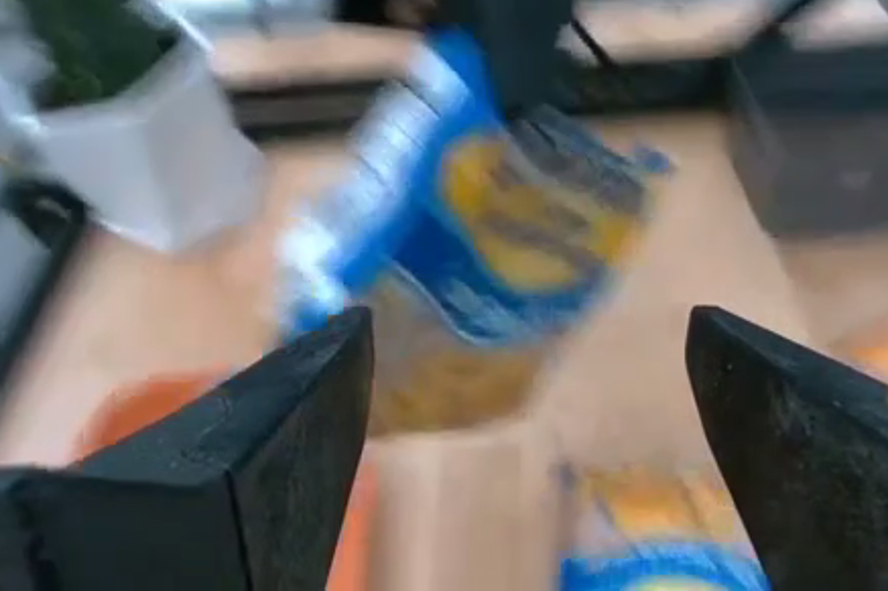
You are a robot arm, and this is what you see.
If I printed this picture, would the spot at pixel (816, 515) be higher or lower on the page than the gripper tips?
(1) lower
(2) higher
1
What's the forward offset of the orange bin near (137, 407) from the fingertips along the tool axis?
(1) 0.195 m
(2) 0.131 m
1
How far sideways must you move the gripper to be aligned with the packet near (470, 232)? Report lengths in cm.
Left 1.2 cm.
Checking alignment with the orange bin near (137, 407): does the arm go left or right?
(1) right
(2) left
2
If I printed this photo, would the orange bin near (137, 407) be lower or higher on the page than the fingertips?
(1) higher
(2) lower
2
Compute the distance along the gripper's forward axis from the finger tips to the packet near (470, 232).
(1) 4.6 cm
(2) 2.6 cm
1
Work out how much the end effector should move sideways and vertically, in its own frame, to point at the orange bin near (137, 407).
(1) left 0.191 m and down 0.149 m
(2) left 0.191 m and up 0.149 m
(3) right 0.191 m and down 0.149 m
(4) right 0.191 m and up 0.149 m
1
